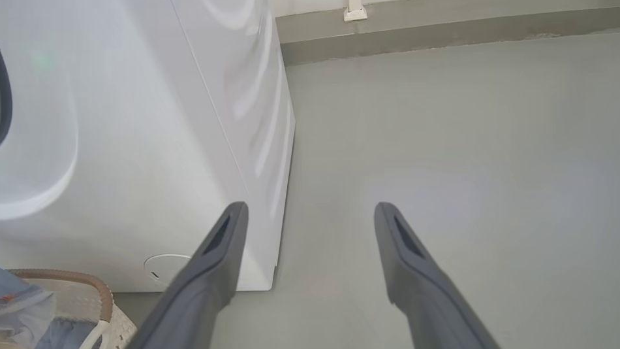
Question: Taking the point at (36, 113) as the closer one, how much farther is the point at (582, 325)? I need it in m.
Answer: 0.127 m

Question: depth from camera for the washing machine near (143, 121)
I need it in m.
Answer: 0.238 m

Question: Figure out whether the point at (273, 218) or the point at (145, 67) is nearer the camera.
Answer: The point at (145, 67)

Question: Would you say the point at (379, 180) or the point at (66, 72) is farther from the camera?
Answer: The point at (379, 180)

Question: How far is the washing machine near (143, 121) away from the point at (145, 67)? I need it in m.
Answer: 0.048 m

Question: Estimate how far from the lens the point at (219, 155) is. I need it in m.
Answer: 0.295 m

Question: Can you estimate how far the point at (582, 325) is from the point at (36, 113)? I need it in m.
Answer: 0.618 m

